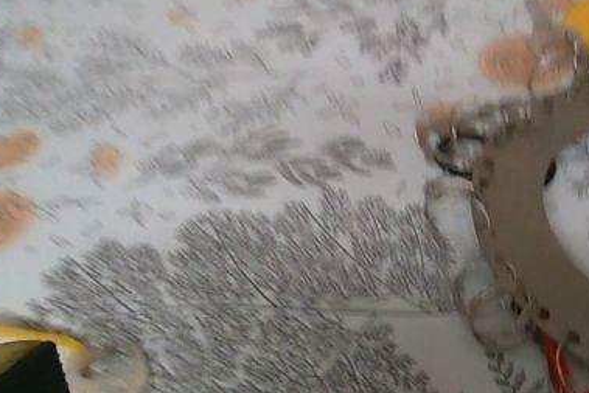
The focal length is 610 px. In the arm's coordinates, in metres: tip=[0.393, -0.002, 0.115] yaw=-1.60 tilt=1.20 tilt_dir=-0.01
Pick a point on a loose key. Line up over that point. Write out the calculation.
Loose key: at (109, 386)
Where the gripper would land: below the picture
Offset right in the picture ~ -0.085 m
Offset up in the picture ~ 0.038 m
Picture right, in the arm's axes = (cos(yaw), sin(yaw)) = (cos(-1.60), sin(-1.60)) = (-0.029, -1.000)
Picture up, in the arm's axes = (-sin(yaw), cos(yaw)) = (1.000, -0.029)
Move = offset right * picture right + offset up * picture up = -0.085 * (-0.029, -1.000) + 0.038 * (1.000, -0.029) = (0.040, 0.084) m
Target = tip + move = (0.393, -0.002) + (0.040, 0.084) = (0.433, 0.082) m
Distance to move = sqrt(0.040**2 + 0.084**2) = 0.093 m
Already lined up (within 0.02 m)? 0.093 >= 0.02, so no
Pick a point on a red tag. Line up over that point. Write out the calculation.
Red tag: at (564, 376)
Where the gripper would land: below the picture
Offset right in the picture ~ 0.060 m
Offset up in the picture ~ 0.035 m
Picture right, in the arm's axes = (cos(yaw), sin(yaw)) = (cos(-1.60), sin(-1.60)) = (-0.029, -1.000)
Picture up, in the arm's axes = (-sin(yaw), cos(yaw)) = (1.000, -0.029)
Move = offset right * picture right + offset up * picture up = 0.060 * (-0.029, -1.000) + 0.035 * (1.000, -0.029) = (0.033, -0.061) m
Target = tip + move = (0.393, -0.002) + (0.033, -0.061) = (0.426, -0.063) m
Distance to move = sqrt(0.033**2 + (-0.061)**2) = 0.069 m
Already lined up (within 0.02 m)? 0.069 >= 0.02, so no
